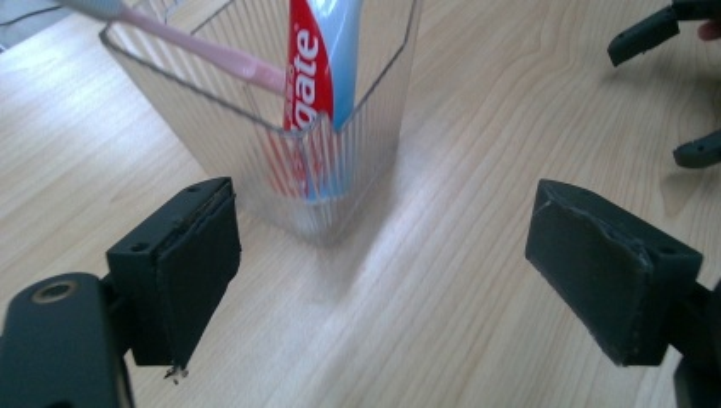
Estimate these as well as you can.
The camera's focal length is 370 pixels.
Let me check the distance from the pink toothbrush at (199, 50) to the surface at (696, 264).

Approx. 18.4 cm.

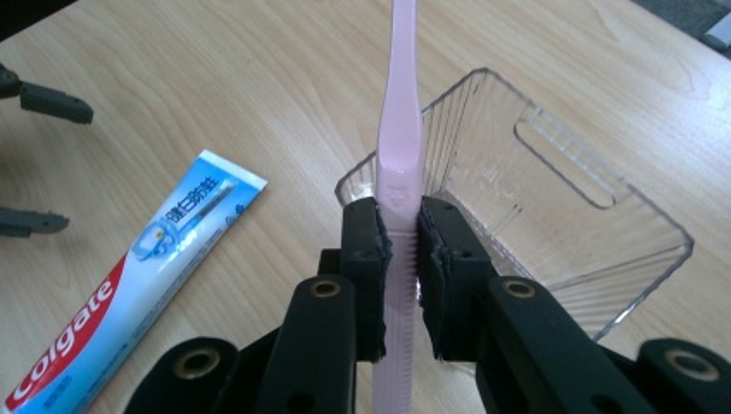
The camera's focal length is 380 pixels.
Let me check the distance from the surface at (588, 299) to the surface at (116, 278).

Approx. 26.9 cm.

